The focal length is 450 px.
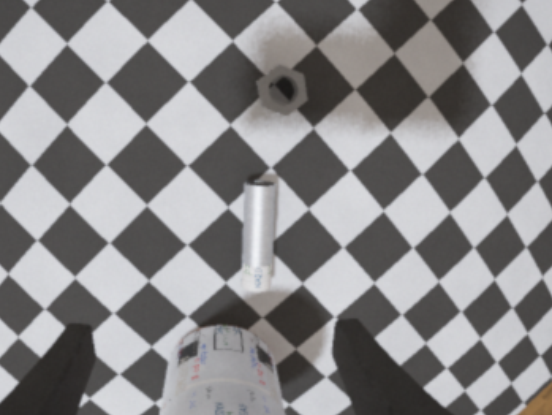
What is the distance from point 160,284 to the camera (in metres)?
0.281

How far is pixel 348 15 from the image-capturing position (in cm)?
25.6

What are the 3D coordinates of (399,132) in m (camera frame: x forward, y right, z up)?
(0.277, 0.078, 0.047)

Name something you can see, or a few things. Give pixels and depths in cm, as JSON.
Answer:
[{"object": "battery", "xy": [258, 235], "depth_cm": 26.2}, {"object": "nut", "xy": [298, 91], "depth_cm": 25.0}]

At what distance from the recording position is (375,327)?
0.308 metres

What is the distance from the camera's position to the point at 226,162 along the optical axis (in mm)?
268

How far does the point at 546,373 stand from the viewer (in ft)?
1.136

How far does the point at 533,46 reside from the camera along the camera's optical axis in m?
0.274

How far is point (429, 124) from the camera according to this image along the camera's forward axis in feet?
0.912

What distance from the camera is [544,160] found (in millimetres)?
295
